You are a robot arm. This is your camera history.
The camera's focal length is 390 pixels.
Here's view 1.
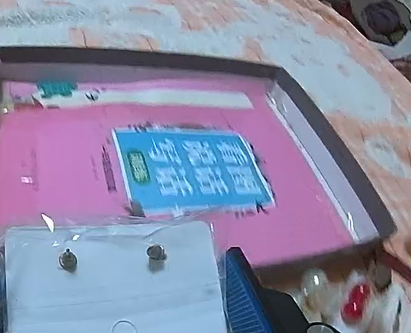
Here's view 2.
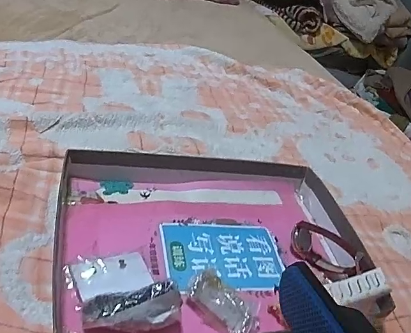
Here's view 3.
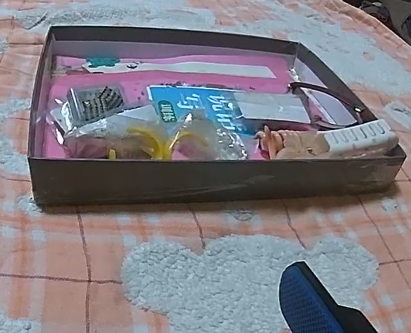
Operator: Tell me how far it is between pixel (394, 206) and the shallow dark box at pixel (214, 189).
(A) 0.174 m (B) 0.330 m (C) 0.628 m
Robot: A
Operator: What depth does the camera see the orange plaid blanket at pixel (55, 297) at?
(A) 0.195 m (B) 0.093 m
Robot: A
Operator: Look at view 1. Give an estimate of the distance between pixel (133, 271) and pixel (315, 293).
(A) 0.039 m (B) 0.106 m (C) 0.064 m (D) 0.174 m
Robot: D
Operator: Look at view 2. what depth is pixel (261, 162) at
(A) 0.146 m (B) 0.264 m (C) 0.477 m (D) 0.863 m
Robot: C
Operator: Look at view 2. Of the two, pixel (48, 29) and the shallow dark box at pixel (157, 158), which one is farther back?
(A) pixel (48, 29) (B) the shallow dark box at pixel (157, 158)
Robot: A
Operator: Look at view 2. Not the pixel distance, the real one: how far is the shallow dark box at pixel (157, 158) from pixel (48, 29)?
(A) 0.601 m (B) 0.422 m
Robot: A
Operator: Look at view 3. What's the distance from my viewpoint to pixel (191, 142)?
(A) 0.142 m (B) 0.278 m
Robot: B
